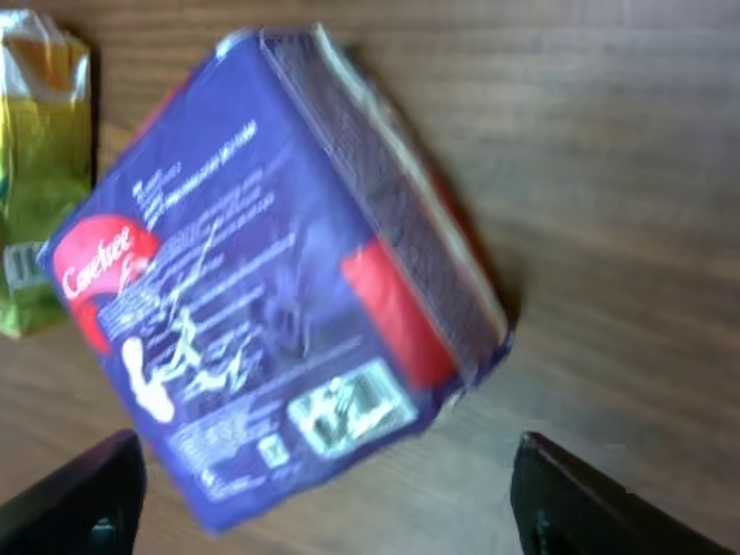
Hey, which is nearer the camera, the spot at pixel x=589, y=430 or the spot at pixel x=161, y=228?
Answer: The spot at pixel x=161, y=228
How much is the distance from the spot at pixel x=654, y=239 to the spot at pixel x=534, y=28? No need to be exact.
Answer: 7 cm
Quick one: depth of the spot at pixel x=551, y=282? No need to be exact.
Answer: 16 cm
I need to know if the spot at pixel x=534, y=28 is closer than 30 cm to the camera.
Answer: Yes
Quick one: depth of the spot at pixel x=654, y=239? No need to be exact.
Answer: 15 cm
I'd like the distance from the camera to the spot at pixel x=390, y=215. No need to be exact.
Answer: 13 cm
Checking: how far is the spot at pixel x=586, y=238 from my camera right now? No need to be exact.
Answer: 15 cm
